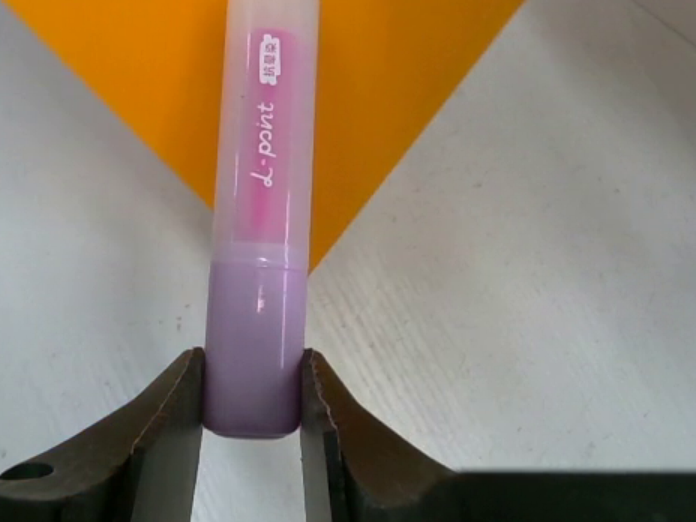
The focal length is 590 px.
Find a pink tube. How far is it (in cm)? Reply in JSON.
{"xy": [266, 141], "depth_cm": 14.1}
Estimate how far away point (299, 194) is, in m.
0.144
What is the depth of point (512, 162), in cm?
24.6
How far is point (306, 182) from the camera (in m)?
0.146
